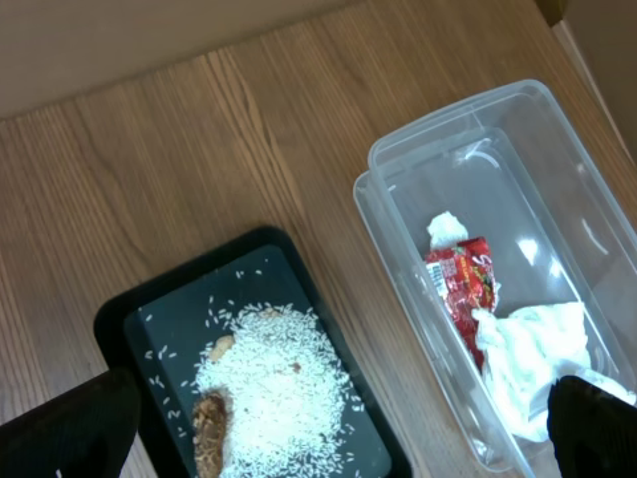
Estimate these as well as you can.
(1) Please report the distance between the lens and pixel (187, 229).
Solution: I'd estimate 436 millimetres.
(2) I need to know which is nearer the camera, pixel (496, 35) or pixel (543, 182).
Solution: Looks like pixel (543, 182).
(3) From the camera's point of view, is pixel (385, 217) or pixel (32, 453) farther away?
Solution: Pixel (385, 217), it's more distant.
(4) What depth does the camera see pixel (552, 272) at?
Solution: It's roughly 449 millimetres from the lens.
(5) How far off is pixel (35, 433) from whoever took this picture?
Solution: Maybe 68 millimetres.
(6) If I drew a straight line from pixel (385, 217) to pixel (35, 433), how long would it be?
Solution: About 368 millimetres, straight-line.
